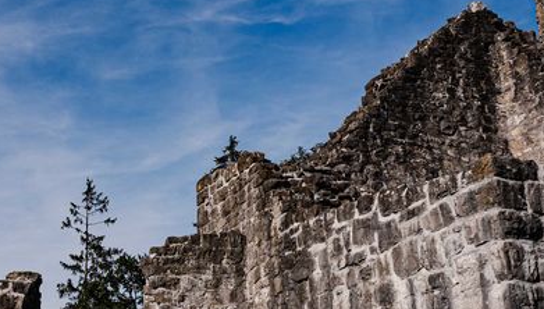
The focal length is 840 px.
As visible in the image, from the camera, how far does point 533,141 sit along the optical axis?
14927 millimetres

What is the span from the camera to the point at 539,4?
19.3 meters

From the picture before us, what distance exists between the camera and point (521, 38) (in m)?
16.3

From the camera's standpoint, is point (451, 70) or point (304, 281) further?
point (451, 70)

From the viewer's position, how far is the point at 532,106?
15181 mm

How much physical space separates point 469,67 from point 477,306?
25.1 ft

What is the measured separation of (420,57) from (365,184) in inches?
115

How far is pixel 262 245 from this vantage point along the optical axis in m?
12.7

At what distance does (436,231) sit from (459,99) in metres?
6.27

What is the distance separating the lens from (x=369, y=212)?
1071 cm

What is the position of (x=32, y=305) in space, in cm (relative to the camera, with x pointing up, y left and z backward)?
(-231, 362, -1239)

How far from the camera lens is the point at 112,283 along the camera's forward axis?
144 feet

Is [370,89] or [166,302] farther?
[370,89]

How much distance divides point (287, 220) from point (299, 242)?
50 cm

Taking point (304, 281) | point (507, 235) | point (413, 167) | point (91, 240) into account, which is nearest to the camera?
point (507, 235)

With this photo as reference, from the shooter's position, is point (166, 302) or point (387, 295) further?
point (166, 302)

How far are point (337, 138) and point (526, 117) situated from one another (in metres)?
3.37

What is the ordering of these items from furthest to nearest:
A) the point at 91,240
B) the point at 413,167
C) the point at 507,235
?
the point at 91,240, the point at 413,167, the point at 507,235

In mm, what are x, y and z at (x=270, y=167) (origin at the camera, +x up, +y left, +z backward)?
(-209, 49, -13328)

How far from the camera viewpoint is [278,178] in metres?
13.2

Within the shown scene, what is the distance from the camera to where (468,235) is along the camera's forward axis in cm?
913

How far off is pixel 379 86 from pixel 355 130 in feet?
4.35

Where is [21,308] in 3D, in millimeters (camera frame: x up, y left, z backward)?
(-2297, 3694, -12068)
